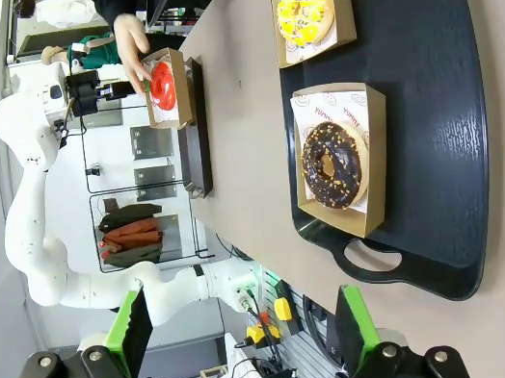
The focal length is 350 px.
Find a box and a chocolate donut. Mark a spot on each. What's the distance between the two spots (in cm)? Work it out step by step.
Box: at (356, 222), depth ≈ 33.1 cm
Chocolate donut: at (339, 184), depth ≈ 34.1 cm
Offset in the image plane ≈ 4.1 cm
Depth offset = 34.1 - 33.1 = 1.0 cm
Total distance = √(offset in the image plane² + depth offset²) = √(4.1² + 1.0²) = 4.2 cm
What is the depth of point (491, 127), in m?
0.205
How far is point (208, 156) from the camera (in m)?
0.909
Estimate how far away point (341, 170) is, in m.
0.337
